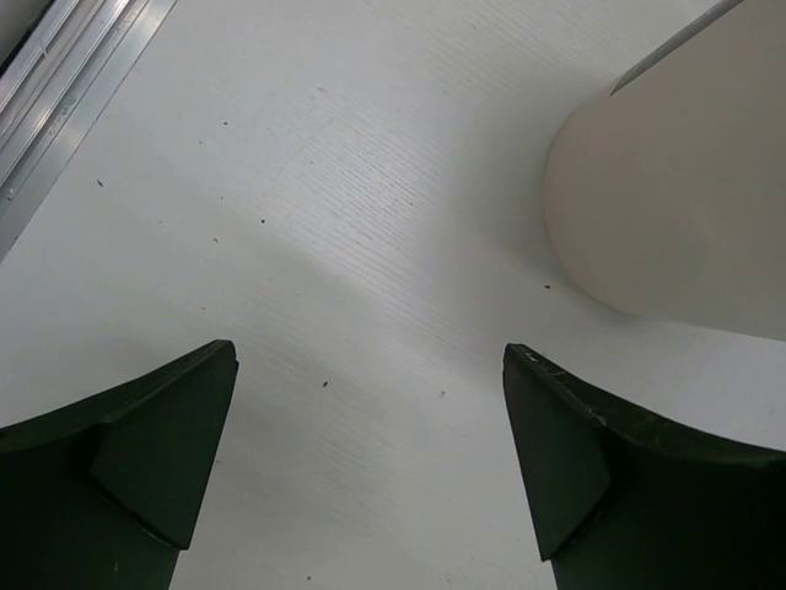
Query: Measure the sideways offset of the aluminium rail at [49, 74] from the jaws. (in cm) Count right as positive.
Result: -19.8
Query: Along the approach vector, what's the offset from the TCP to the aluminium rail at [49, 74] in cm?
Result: 20.4
